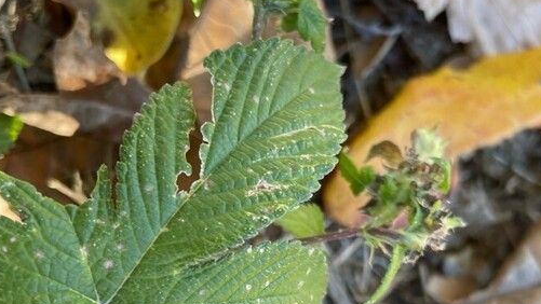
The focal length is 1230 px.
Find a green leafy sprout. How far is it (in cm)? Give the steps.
Location: (404, 203)
Edge pixels: (382, 298), (415, 132)
Apparent size = sqrt((415 - 382)^2 + (298 - 132)^2) = 169 px
True size ≈ 3.3 cm
Depth = focal length * true size / apparent size = 1230 * 3.3 / 169 = 24.0 cm
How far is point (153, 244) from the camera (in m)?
0.236
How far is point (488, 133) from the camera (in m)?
0.299
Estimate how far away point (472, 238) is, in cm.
32.1
